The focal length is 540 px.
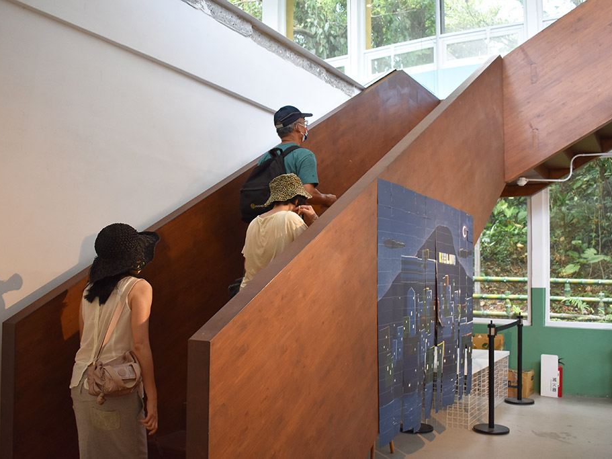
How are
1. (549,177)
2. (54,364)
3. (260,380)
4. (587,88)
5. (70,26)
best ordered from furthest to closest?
(549,177) → (587,88) → (70,26) → (54,364) → (260,380)

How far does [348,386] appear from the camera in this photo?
7.85 feet

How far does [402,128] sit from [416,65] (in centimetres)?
222

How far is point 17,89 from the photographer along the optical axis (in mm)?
2624

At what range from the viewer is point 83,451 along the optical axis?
1.94 m

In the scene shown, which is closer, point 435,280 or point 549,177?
point 435,280

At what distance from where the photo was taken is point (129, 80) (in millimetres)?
3283

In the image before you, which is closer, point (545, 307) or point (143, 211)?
point (143, 211)

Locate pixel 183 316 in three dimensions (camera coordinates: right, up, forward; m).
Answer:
(-0.68, -0.49, 2.96)

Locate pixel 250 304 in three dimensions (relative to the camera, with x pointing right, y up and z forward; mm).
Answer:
(-188, -253, 1798)

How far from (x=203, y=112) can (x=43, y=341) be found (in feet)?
6.68

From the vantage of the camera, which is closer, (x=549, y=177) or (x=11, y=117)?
(x=11, y=117)

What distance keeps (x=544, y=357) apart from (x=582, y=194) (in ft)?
7.49

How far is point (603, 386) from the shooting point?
6.80m

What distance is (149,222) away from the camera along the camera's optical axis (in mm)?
3317

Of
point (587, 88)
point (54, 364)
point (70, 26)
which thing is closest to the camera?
point (54, 364)

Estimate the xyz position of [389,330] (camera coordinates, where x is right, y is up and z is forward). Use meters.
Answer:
(0.43, -0.53, 2.79)

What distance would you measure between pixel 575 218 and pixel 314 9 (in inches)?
180

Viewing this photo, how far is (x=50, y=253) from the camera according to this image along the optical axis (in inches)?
105

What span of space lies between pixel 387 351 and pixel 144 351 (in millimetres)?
1305

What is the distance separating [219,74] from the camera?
4001 millimetres

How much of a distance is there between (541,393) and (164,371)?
18.8ft

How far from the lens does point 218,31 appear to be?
4.06 metres
